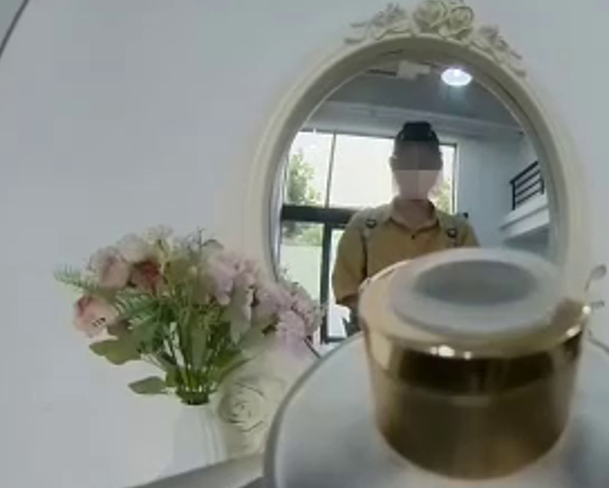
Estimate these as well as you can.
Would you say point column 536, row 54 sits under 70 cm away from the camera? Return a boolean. True
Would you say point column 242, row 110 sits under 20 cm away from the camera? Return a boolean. False
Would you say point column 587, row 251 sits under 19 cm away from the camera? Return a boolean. False
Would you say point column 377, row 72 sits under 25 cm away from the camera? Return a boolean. False
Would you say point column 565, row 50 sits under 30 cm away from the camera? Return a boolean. False
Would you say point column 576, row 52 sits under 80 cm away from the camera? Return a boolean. True
